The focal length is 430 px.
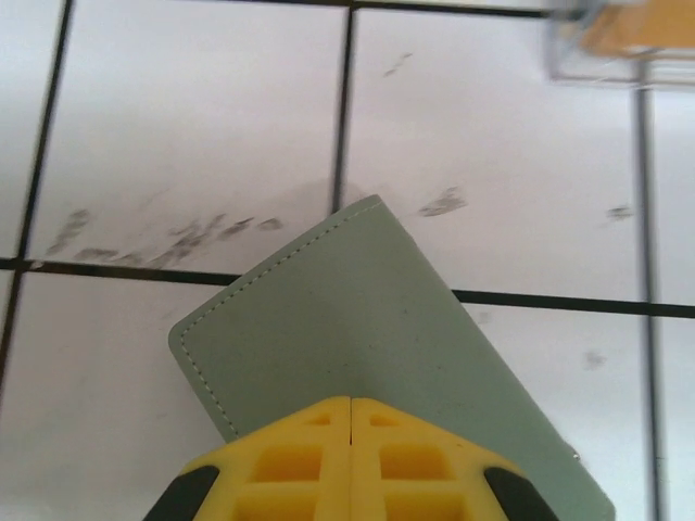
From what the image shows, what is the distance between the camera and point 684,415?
0.128 m

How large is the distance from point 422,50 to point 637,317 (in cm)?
11.1

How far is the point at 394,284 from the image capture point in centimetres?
11.1

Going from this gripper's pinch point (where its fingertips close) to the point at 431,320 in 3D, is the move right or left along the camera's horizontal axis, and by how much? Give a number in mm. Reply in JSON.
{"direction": "right", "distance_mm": 21}

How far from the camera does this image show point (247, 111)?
14.4cm

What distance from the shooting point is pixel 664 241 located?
0.445 ft

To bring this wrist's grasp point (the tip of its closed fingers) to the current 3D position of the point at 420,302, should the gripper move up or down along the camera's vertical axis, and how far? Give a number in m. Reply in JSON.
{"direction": "up", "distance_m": 0.024}

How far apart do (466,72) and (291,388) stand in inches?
4.61

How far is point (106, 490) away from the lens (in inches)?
4.95

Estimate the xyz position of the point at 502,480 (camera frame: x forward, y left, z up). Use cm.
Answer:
(6.1, -2.2, -3.1)

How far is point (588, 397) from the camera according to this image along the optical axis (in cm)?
12.9

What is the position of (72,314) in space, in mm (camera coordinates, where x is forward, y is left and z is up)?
(134, 86, -16)

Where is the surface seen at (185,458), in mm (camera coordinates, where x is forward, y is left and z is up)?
(127, 48, -58)

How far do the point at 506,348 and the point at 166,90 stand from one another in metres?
0.140

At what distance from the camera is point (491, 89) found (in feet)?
0.473

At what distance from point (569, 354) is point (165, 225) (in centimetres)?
13.3

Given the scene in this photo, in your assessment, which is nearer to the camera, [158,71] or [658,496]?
[658,496]

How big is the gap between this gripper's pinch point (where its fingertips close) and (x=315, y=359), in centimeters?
1.7

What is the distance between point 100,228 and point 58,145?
0.033 m

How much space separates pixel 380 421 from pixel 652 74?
148 mm

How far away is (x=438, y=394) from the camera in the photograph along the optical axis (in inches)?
4.14

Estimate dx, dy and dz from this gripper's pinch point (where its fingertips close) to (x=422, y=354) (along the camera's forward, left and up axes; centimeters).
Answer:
(1.3, -1.8, 1.1)

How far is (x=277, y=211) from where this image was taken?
138 mm
